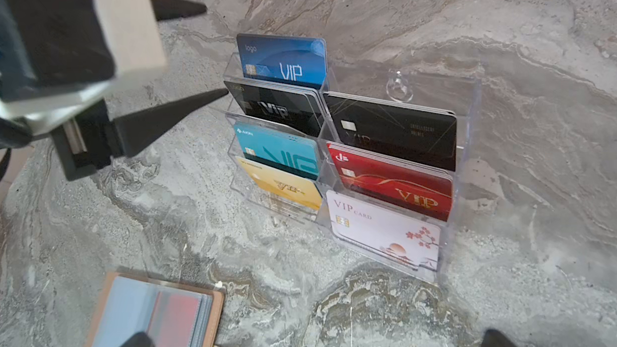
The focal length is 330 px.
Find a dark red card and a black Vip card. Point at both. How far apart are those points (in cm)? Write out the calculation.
Dark red card: pixel (389, 182), depth ≈ 23.0 cm
Black Vip card: pixel (405, 132), depth ≈ 21.5 cm
Offset across the image ≈ 3.2 cm
Depth offset = 23.0 - 21.5 = 1.5 cm
Straight-line distance = sqrt(offset across the image^2 + depth offset^2) = sqrt(3.2^2 + 1.5^2) = 3.5 cm
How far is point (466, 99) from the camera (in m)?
0.292
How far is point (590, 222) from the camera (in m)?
0.224
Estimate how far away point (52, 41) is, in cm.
10.3
